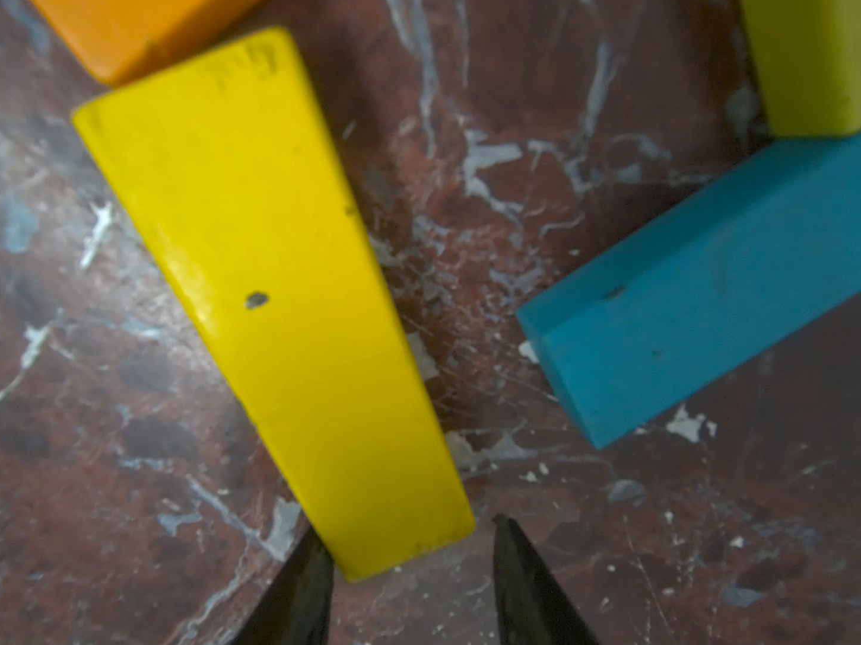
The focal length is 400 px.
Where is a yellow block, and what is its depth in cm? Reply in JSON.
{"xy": [212, 149], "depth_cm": 5.4}
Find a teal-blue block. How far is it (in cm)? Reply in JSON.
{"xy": [825, 213], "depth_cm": 7.1}
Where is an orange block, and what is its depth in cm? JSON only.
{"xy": [136, 5], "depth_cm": 4.8}
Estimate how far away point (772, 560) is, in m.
0.128
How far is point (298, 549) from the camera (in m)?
0.082
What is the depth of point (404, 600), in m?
0.111
